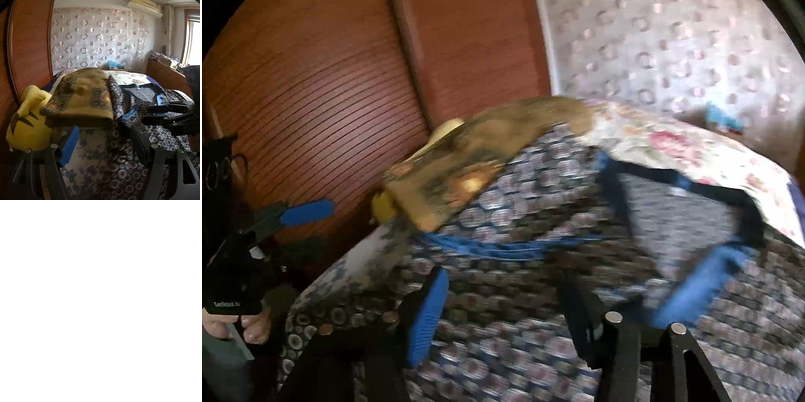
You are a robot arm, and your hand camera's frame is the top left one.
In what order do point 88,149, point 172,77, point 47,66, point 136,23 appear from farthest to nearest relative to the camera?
1. point 136,23
2. point 172,77
3. point 47,66
4. point 88,149

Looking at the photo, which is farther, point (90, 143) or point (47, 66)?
point (47, 66)

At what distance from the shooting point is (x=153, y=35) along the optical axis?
1613mm

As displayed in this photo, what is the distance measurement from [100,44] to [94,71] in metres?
1.71

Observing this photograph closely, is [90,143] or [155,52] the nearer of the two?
[90,143]

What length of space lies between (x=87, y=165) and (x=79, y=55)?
2.00m

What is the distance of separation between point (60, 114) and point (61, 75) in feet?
3.40

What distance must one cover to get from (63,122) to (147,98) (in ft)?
1.02

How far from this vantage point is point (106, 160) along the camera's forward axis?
0.494 feet

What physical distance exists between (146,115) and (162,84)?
177.5cm

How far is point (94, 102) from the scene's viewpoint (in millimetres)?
222

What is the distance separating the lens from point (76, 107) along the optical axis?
8.36 inches

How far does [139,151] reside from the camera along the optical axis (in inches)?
2.85

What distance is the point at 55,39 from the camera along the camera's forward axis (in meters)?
1.52

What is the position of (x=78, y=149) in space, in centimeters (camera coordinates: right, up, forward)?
(-4.4, -9.8, 17.1)

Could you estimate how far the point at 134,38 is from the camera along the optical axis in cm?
168.3

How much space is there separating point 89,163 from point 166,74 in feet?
6.34

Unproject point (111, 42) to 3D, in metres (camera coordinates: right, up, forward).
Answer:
(0.235, 1.192, 1.737)

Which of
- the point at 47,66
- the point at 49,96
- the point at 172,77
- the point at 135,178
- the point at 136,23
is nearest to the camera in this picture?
the point at 135,178

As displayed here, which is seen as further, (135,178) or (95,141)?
(95,141)

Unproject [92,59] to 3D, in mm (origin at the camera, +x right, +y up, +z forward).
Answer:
(-158, 846, 1889)

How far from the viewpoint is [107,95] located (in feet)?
0.83

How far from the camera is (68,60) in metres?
1.82
